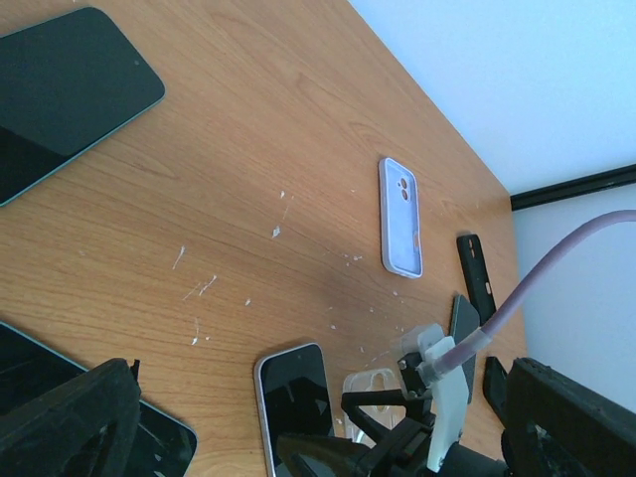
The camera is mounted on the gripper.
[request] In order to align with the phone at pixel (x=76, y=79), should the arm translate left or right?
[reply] Confirmed: left.
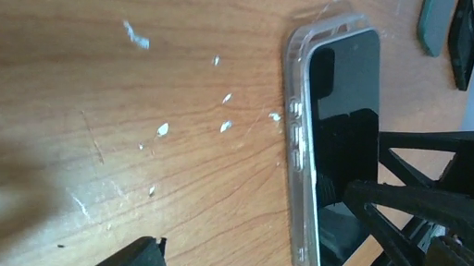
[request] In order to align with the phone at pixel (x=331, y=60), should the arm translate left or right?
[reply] Confirmed: right.
